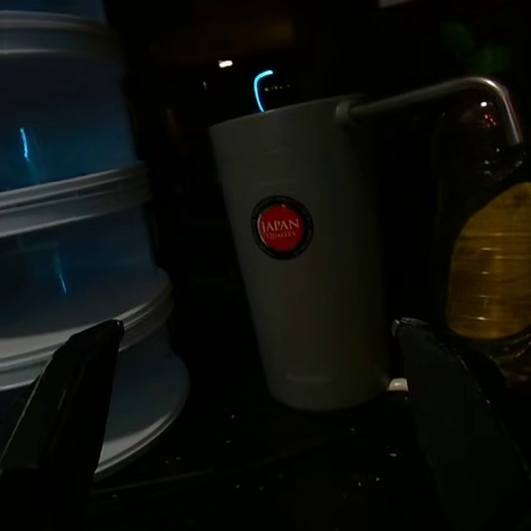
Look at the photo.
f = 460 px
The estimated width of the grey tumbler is 10.4cm.
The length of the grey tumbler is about 23.3cm.
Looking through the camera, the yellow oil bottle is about 35.8cm away.
